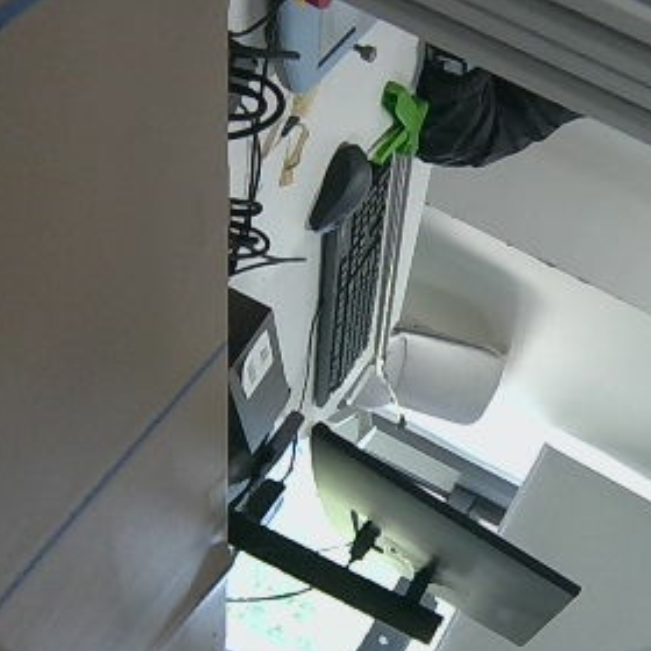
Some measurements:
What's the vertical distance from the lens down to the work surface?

Roughly 28.1 cm.

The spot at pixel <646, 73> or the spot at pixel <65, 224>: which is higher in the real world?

The spot at pixel <646, 73>.

